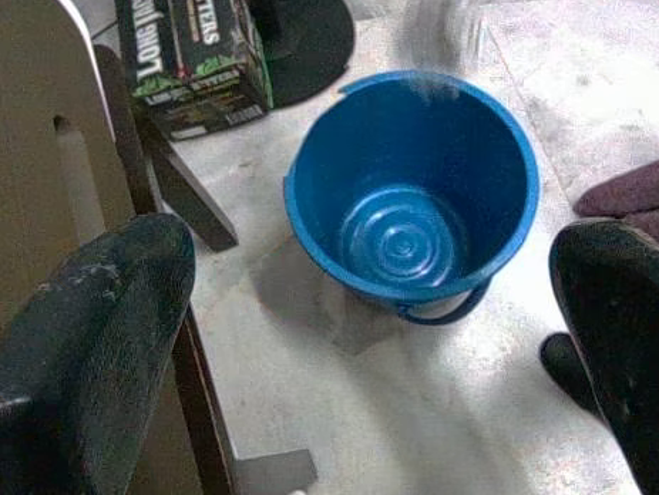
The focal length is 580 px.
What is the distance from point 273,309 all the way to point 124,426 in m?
0.743

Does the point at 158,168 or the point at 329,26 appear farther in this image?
the point at 329,26

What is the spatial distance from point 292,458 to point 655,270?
2.090 ft

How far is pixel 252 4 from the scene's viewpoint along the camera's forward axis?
868mm

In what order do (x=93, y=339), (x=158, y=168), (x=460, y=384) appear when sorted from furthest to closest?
(x=460, y=384) > (x=158, y=168) > (x=93, y=339)

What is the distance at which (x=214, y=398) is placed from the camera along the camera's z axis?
41.3 centimetres

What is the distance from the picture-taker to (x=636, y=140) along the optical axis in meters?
0.855

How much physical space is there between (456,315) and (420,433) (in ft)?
0.626

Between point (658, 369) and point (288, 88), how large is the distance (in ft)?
2.919

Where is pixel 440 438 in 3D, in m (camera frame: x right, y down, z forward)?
(0.140, 0.241, 0.743)

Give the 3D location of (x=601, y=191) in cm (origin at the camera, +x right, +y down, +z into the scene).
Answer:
(36.5, -7.6, 76.8)

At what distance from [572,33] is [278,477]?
809 mm

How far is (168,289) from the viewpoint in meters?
0.092

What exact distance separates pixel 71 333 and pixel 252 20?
90.6 centimetres

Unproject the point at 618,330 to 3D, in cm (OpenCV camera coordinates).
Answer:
(4.1, 1.2, 8.3)

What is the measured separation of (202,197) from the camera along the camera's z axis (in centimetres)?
71.6

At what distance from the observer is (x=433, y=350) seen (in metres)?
0.780

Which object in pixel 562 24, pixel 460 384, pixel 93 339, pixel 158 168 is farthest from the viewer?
pixel 562 24

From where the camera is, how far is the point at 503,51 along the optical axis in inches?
36.26

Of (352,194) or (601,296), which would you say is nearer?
(601,296)

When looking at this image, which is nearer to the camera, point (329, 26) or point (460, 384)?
point (460, 384)

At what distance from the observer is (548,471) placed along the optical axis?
71.8 cm

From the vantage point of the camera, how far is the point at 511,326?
0.781m
